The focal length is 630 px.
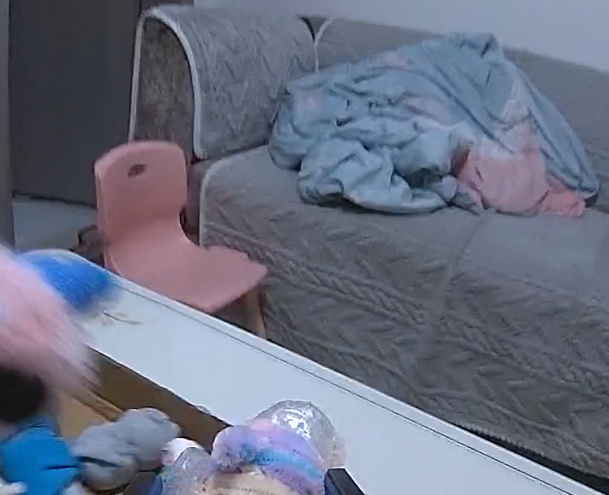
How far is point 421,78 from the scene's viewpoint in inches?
57.68

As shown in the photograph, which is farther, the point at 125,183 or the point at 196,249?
the point at 196,249

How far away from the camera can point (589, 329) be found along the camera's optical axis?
40.09 inches

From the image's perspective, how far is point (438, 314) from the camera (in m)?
1.164

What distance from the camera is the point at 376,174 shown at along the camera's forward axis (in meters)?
1.256

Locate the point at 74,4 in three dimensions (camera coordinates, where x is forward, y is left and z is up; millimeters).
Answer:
(2056, 804, 913)

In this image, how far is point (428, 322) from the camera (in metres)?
1.177

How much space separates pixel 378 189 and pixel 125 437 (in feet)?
3.092

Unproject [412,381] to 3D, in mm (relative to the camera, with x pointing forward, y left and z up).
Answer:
(1224, -220, -264)

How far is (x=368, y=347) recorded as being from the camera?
1.255 m

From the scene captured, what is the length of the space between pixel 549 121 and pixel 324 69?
2.076 feet

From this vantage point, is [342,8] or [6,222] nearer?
[6,222]

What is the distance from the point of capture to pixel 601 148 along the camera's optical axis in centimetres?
144.7

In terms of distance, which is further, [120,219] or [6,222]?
[6,222]

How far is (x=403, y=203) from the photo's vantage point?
4.069 feet

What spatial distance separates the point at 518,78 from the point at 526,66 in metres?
0.075

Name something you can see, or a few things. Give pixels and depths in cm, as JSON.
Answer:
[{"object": "grey sofa", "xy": [495, 289], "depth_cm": 109.9}, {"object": "pink chair", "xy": [160, 224], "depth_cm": 132.9}, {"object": "blurred pink toy", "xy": [7, 316], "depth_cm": 16.7}]

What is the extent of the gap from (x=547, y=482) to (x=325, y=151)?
3.196 feet
